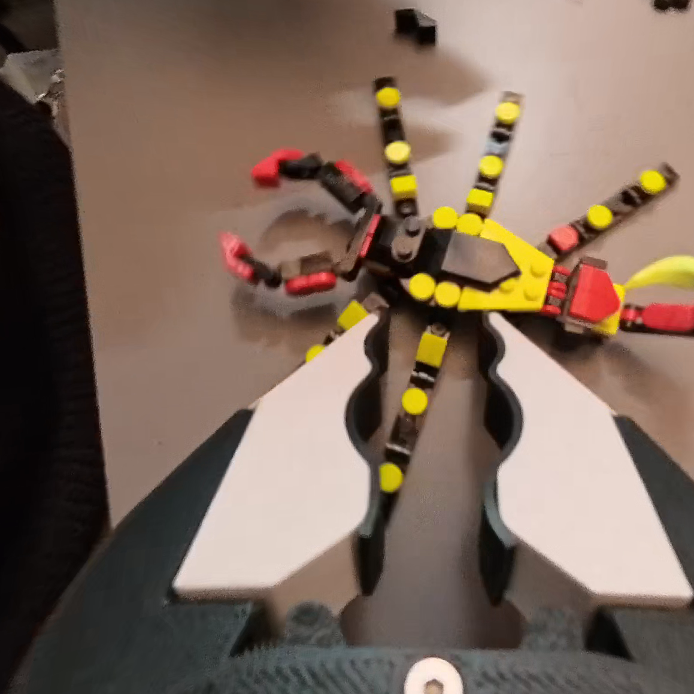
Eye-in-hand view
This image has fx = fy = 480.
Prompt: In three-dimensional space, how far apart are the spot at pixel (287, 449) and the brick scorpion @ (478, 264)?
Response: 8.4 centimeters or so.

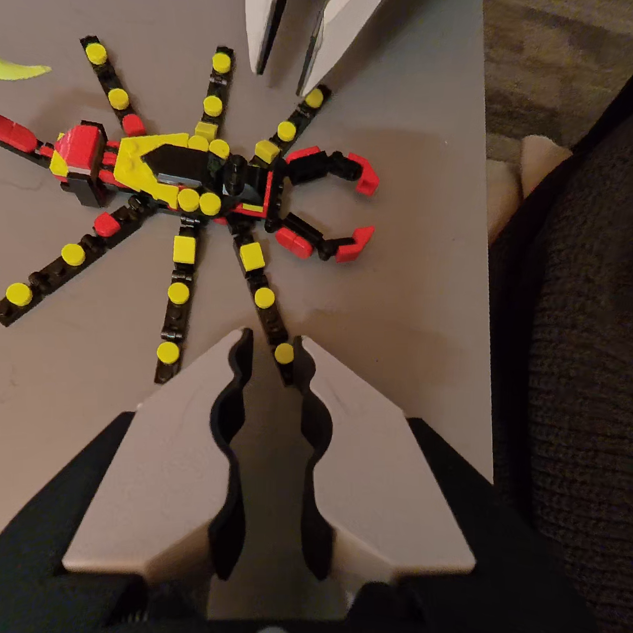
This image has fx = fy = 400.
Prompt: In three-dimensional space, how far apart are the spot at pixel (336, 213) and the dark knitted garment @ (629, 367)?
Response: 13.1 centimeters or so.

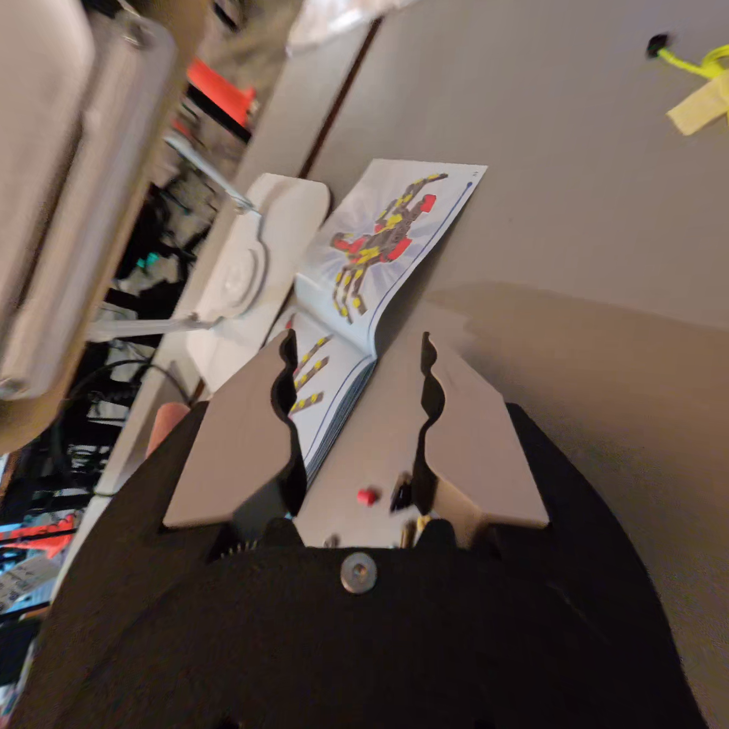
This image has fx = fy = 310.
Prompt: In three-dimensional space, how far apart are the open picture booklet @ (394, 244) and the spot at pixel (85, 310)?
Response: 18.9 centimeters or so.

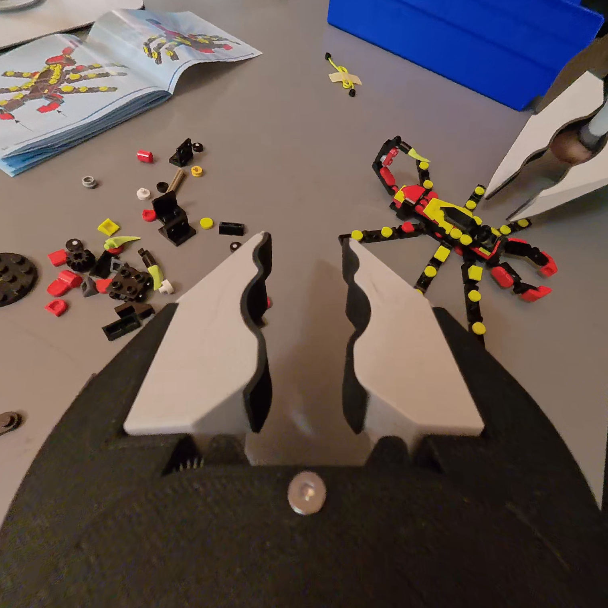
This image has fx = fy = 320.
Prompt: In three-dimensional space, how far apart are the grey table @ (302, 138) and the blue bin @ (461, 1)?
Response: 23.4 centimeters or so.

